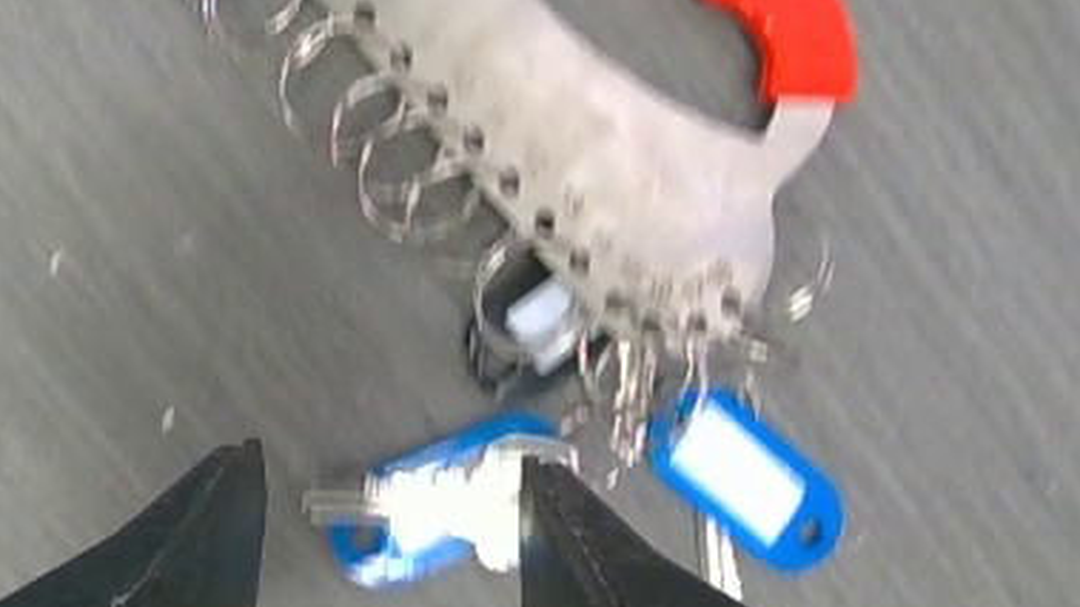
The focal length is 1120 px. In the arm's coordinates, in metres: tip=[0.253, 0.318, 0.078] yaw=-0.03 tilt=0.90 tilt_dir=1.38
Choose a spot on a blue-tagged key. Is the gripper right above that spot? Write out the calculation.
Blue-tagged key: at (423, 502)
Going straight down, the gripper lands at: (326, 451)
Offset right in the image ≈ 0.018 m
Offset up in the image ≈ -0.009 m
Image right, in the arm's axes = (cos(yaw), sin(yaw)) = (cos(-0.03), sin(-0.03)) = (1.000, -0.030)
Image up, in the arm's axes = (-sin(yaw), cos(yaw)) = (0.030, 1.000)
Move = offset right × image right + offset up × image up = 0.018 × (1.000, -0.030) + (-0.009) × (0.030, 1.000) = (0.018, -0.010) m
New position = tip + move = (0.253, 0.318) + (0.018, -0.010) = (0.271, 0.308) m
Distance to move = √(0.018² + (-0.010)²) = 0.021 m
Lined up (within 0.02 m)? 0.021 ≥ 0.02, so no
